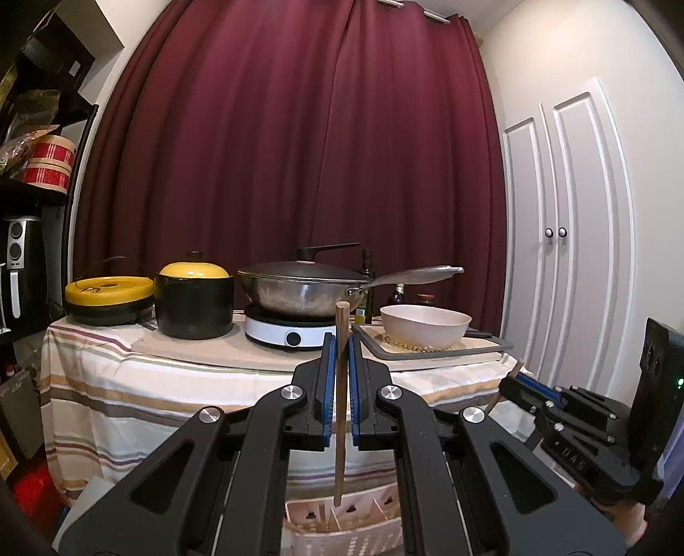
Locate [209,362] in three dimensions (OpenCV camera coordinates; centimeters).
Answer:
(-25.9, 16.7, 44.9)

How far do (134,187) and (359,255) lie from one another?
90.7 centimetres

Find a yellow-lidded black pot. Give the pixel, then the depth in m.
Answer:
(195, 300), 0.521 m

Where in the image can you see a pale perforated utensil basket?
(342, 530)

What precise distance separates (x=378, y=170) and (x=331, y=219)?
0.263 metres

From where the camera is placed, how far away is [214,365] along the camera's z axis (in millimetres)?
449

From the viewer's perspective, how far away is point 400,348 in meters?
0.587

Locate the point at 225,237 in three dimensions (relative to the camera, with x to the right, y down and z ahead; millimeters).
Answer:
(-417, -139, 876)

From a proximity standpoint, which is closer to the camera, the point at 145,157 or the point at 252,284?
the point at 252,284

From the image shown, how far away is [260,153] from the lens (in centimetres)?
83.9

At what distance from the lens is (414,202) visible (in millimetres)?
978

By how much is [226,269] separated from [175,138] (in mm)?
549

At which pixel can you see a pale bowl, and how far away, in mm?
[426, 327], 530 mm

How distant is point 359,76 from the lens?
86.0cm

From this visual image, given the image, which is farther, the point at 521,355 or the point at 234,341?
the point at 521,355

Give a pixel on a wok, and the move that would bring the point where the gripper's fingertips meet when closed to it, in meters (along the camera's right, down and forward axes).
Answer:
(304, 291), offset (-0.073, -0.006, 0.374)

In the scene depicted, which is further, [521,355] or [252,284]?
[521,355]

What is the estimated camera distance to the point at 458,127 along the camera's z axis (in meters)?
0.926

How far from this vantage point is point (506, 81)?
0.870 m

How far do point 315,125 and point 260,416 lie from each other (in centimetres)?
100.0

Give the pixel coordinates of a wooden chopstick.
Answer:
(341, 411)

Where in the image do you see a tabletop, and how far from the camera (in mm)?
(128, 372), 358 mm

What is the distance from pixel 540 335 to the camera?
799 millimetres
